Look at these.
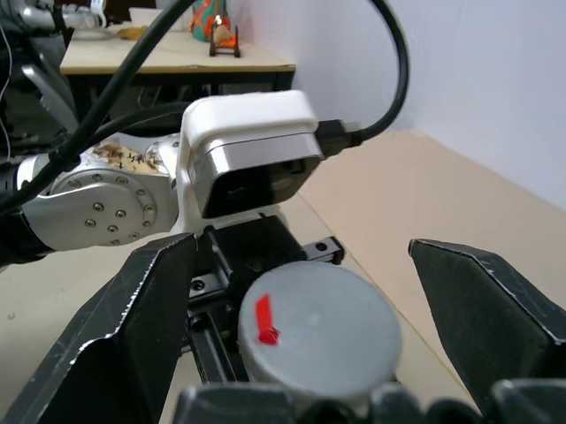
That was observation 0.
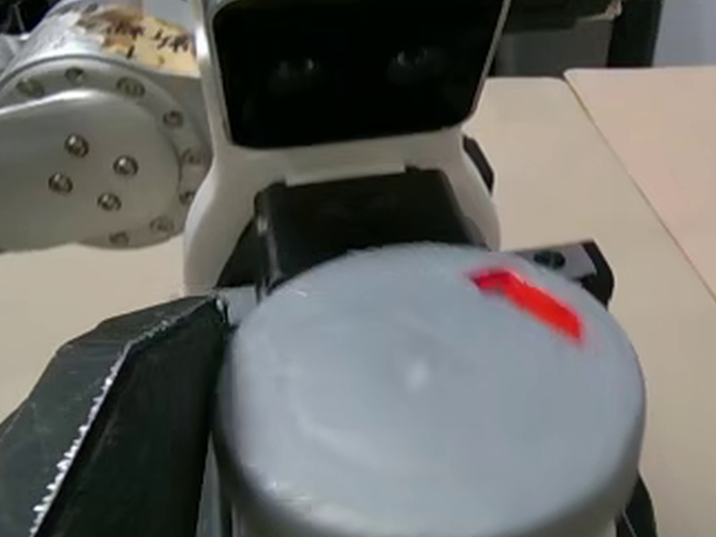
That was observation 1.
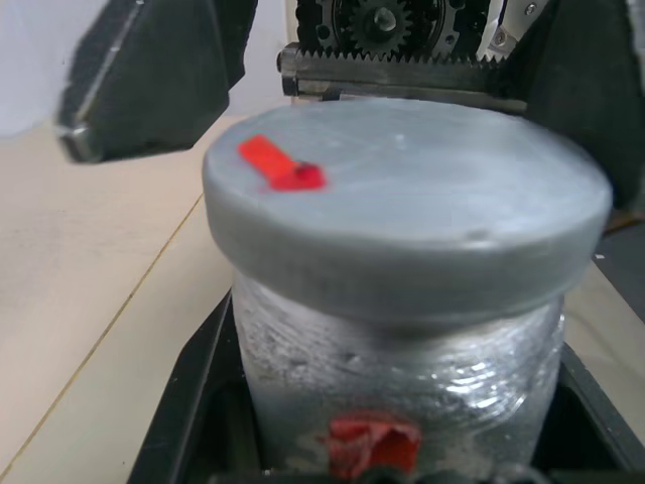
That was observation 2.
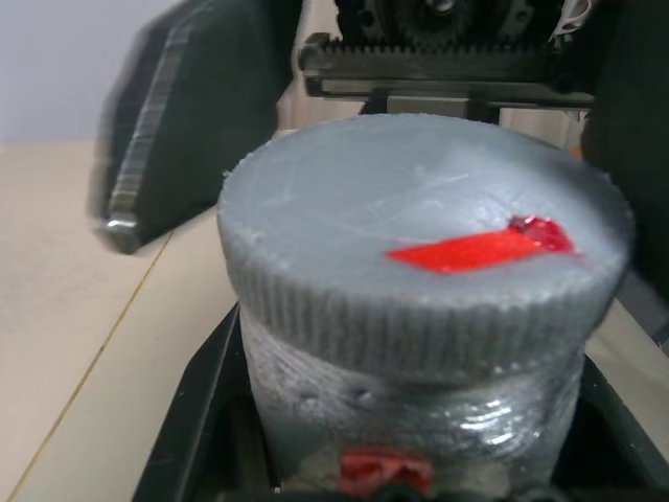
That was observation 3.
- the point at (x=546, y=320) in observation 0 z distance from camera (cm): 6.0
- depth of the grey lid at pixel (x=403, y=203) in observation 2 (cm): 5.5
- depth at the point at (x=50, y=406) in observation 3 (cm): 27.0
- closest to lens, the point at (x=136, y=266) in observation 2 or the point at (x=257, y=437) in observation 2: point at (x=257, y=437) in observation 2
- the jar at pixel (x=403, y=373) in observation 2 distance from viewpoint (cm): 5.5
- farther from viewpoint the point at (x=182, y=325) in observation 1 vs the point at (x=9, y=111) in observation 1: point at (x=9, y=111) in observation 1
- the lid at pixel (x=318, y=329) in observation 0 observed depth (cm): 10.4
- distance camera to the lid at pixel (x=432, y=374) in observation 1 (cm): 9.2
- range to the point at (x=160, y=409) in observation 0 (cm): 7.1
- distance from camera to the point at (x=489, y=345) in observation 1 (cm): 9.4
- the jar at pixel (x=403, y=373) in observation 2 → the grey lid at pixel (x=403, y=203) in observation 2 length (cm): 2.4
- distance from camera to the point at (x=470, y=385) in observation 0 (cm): 7.7
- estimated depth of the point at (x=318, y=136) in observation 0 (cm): 13.8
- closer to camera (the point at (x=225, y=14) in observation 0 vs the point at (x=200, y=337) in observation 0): point at (x=200, y=337) in observation 0
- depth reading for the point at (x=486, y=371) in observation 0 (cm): 7.1
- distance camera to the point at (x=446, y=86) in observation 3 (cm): 9.3
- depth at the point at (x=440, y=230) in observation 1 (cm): 14.2
